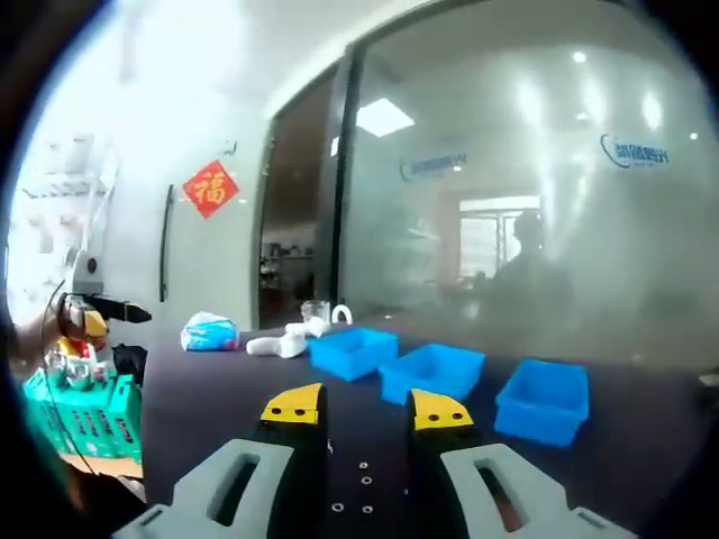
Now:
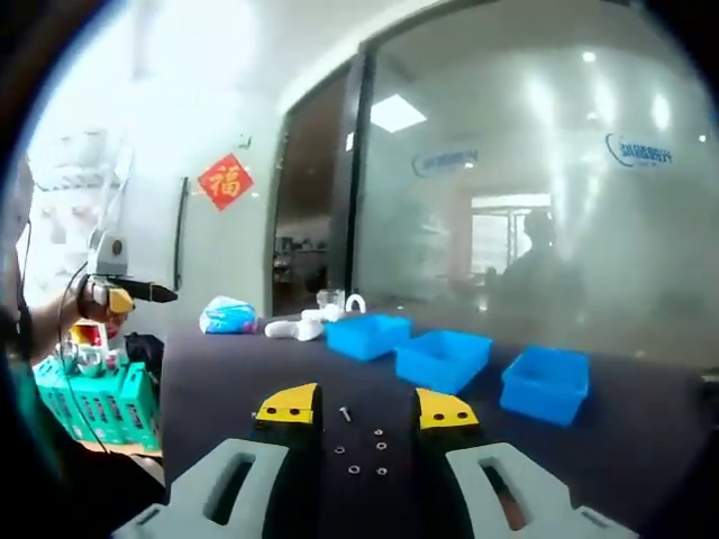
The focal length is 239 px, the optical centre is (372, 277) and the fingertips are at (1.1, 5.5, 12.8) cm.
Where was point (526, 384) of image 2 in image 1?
[521, 407]
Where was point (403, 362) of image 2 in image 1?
[391, 383]
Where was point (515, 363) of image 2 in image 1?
[509, 383]
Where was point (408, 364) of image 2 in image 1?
[396, 385]
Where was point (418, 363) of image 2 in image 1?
[406, 385]
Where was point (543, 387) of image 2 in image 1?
[540, 410]
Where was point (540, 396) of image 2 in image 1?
[537, 420]
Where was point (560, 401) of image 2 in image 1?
[557, 424]
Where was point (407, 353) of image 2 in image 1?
[394, 374]
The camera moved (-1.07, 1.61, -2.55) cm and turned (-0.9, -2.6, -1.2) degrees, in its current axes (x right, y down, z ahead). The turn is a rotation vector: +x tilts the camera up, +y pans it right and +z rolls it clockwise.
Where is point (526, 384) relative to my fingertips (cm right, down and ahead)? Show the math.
Match in image 1: (521, 407)
Lens distortion: too large to triangulate
Depth: about 22.4 cm
Right of the camera: about 18.6 cm
Down from the camera: about 13.0 cm
Offset = (right, down, depth) - fingertips = (18.6, 13.0, 22.4) - (1.1, 5.5, 12.8) = (17.5, 7.5, 9.6) cm
Is that point where the fingertips would close? no
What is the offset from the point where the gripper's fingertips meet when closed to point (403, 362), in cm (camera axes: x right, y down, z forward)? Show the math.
Match in image 1: (391, 383)
Lens distortion: too large to triangulate
Depth: about 34.9 cm
Right of the camera: about 4.8 cm
Down from the camera: about 13.0 cm
Offset = (right, down, depth) - fingertips = (4.8, 13.0, 34.9) - (1.1, 5.5, 12.8) = (3.7, 7.5, 22.1) cm
Is that point where the fingertips would close? no
